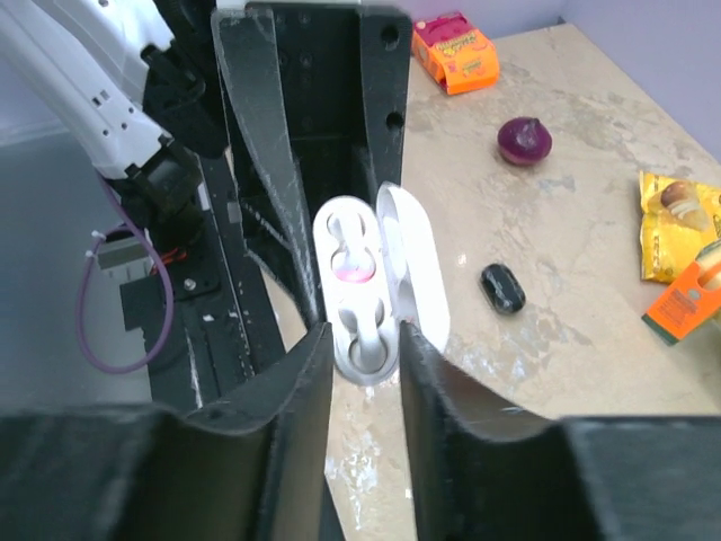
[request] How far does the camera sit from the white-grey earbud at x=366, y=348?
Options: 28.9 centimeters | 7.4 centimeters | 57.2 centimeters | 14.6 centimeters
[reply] 14.6 centimeters
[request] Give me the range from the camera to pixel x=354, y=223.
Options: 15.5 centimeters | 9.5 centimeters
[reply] 15.5 centimeters
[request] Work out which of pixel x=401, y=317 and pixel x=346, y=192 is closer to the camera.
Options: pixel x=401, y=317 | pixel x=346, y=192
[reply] pixel x=401, y=317
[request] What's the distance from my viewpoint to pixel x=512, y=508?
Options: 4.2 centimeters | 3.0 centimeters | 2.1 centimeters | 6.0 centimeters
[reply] 4.2 centimeters
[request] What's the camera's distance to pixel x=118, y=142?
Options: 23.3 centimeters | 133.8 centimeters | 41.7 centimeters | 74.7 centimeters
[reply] 41.7 centimeters
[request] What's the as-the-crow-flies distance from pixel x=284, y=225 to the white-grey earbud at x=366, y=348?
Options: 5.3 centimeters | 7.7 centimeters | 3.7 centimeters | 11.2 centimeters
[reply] 5.3 centimeters
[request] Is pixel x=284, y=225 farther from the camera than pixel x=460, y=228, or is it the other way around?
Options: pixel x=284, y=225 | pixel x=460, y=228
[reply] pixel x=460, y=228
